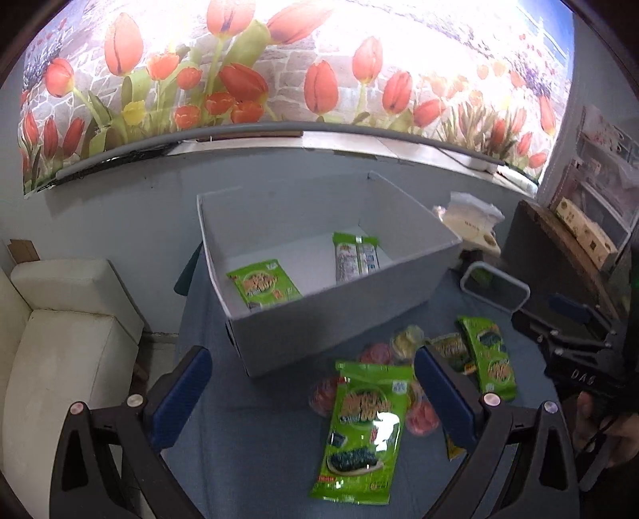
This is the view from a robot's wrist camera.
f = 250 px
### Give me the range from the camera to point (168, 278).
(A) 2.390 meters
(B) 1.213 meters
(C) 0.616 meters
(C) 0.616 meters

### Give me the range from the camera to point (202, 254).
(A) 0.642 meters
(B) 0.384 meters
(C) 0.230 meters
(B) 0.384 meters

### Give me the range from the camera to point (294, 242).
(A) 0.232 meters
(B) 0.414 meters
(B) 0.414 meters

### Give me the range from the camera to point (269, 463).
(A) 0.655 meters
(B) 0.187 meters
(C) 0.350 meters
(B) 0.187 meters

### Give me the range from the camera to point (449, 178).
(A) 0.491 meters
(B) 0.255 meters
(A) 0.491 meters

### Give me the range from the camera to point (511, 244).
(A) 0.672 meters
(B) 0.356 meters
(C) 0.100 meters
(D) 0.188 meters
(A) 0.672 meters

